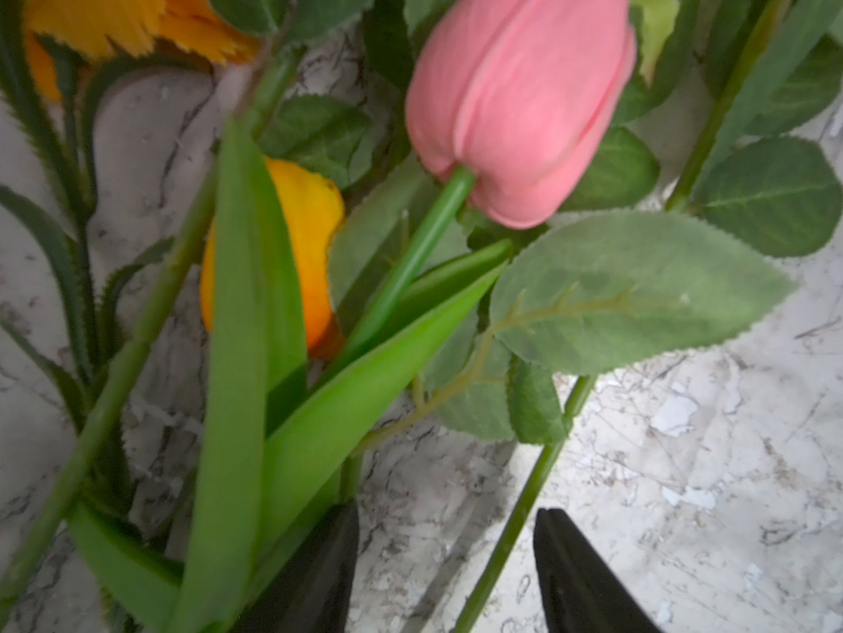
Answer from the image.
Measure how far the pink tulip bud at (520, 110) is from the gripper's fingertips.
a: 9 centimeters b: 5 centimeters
a
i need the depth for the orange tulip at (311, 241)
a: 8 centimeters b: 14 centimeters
a
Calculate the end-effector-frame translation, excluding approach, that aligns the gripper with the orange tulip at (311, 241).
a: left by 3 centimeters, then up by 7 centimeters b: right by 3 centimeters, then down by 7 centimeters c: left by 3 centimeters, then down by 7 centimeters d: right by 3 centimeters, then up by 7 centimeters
a
